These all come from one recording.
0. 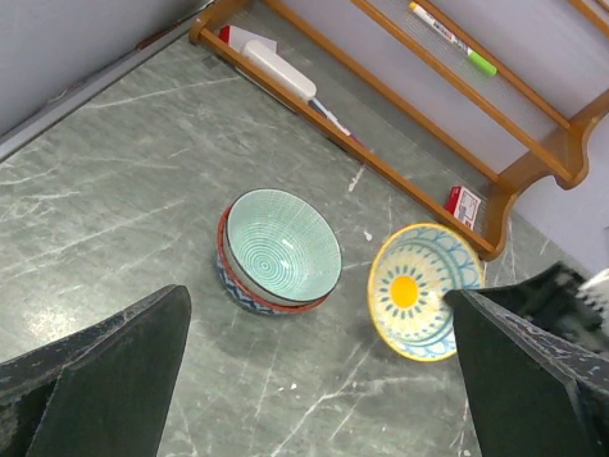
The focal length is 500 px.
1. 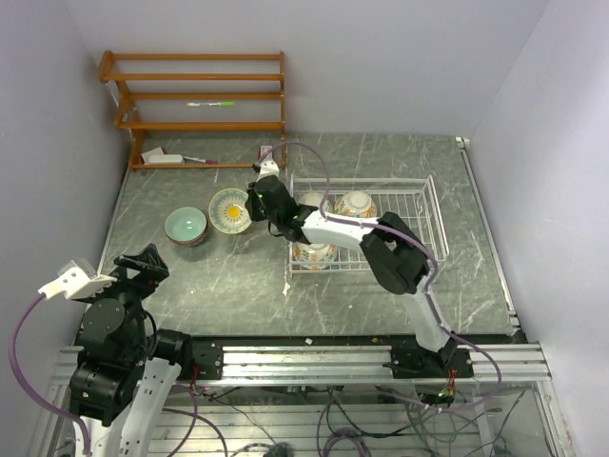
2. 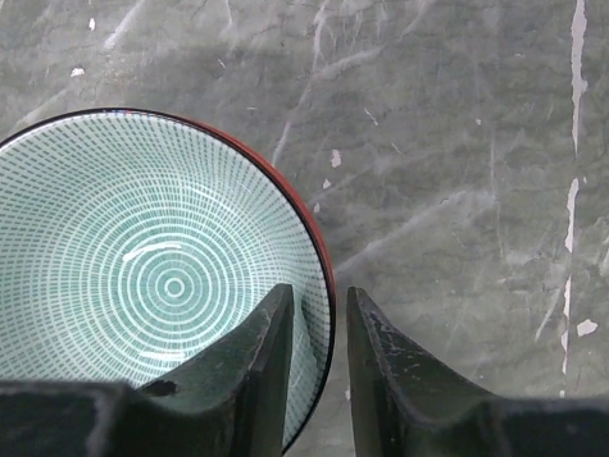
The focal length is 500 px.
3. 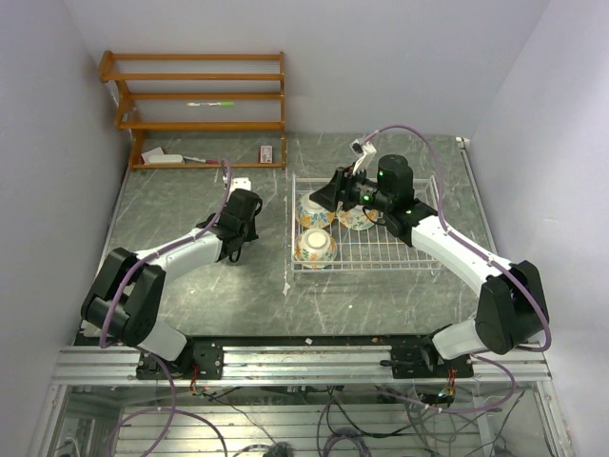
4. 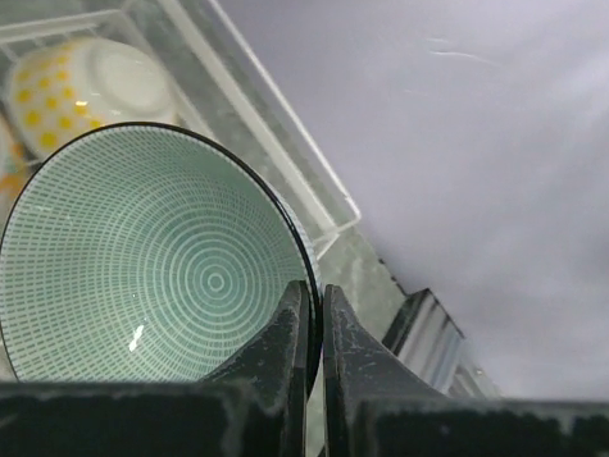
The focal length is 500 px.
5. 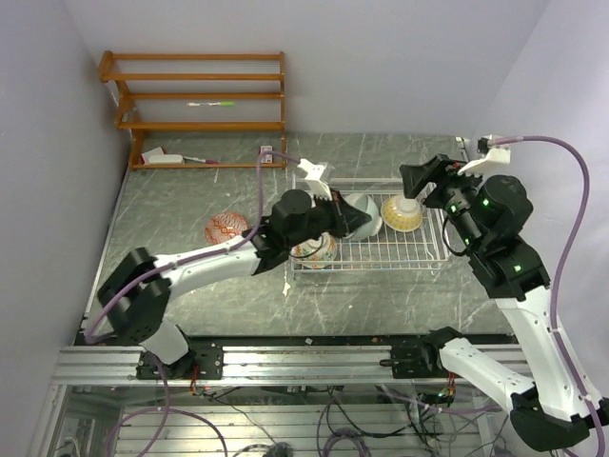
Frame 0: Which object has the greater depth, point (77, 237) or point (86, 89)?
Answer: point (86, 89)
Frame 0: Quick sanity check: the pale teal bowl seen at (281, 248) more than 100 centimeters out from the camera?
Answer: no
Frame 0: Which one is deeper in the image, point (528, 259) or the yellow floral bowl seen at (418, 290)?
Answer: point (528, 259)
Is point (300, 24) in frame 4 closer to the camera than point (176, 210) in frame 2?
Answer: no
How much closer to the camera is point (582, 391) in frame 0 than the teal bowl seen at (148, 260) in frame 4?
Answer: 11.1 centimeters
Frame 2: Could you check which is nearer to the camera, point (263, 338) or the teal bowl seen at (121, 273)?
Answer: point (263, 338)
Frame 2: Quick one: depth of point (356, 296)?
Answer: about 14.7 centimeters
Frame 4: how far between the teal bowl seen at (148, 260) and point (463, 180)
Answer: about 48.2 centimeters
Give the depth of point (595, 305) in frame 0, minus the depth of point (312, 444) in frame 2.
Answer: 18.8 centimeters
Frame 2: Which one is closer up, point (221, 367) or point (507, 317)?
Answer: point (221, 367)
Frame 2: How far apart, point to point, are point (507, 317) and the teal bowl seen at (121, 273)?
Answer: about 15.6 centimeters
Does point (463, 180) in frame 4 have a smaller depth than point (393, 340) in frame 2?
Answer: no
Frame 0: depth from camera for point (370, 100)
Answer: about 75.0 centimeters
